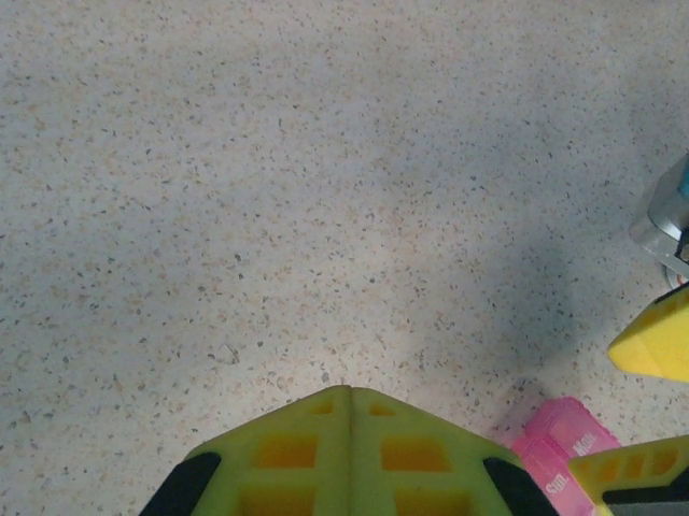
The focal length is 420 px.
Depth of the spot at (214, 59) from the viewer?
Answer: 299mm
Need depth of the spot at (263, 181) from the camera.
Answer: 265mm
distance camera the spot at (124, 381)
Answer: 207mm
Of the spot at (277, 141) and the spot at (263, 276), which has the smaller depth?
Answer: the spot at (263, 276)
